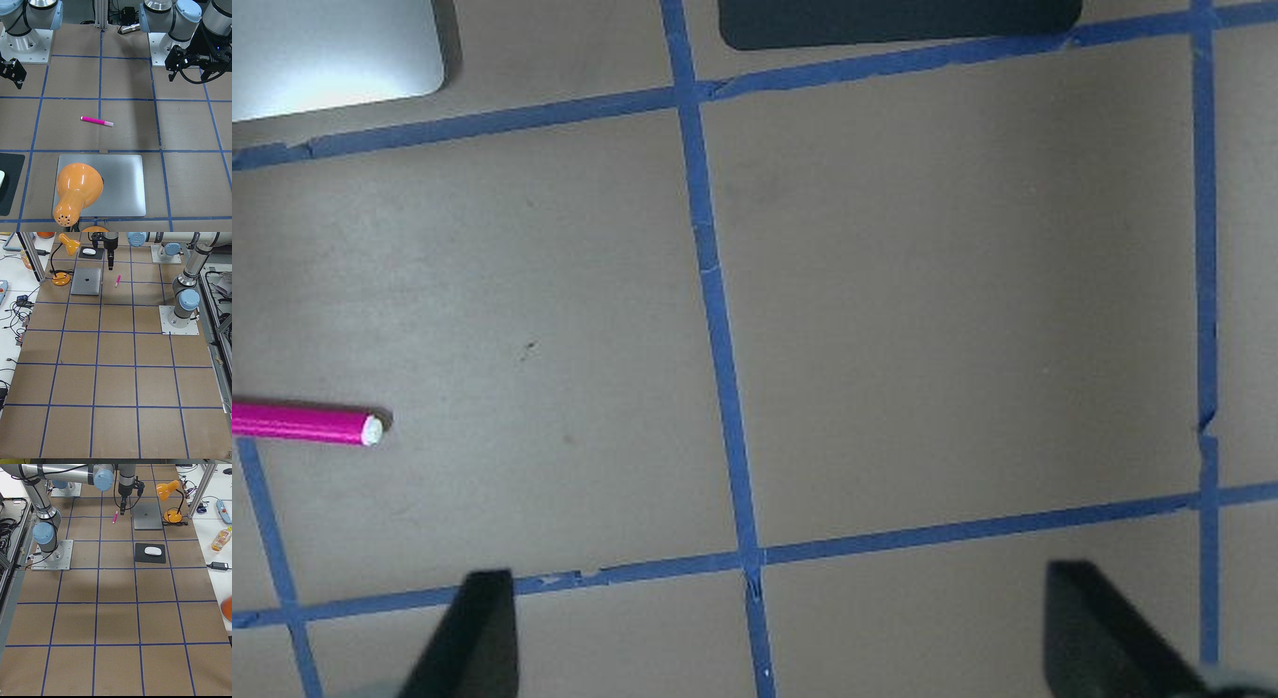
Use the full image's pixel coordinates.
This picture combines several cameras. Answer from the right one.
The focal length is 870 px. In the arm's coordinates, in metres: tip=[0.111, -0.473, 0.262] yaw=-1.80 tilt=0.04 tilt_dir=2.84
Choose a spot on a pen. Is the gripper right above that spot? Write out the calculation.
Pen: at (247, 417)
Where the gripper would land: (740, 310)
Offset right in the picture ≈ -0.244 m
Offset up in the picture ≈ -0.047 m
Picture right, in the arm's axes = (cos(yaw), sin(yaw)) = (cos(-1.80), sin(-1.80)) = (-0.227, -0.974)
Picture up, in the arm's axes = (-sin(yaw), cos(yaw)) = (0.974, -0.227)
Move = offset right · picture right + offset up · picture up = -0.244 · (-0.227, -0.974) + (-0.047) · (0.974, -0.227) = (0.010, 0.248) m
Target = tip + move = (0.111, -0.473) + (0.010, 0.248) = (0.121, -0.225) m
Length of the move = √(0.010² + 0.248²) = 0.248 m
Lined up (within 0.02 m)? 0.248 ≥ 0.02, so no
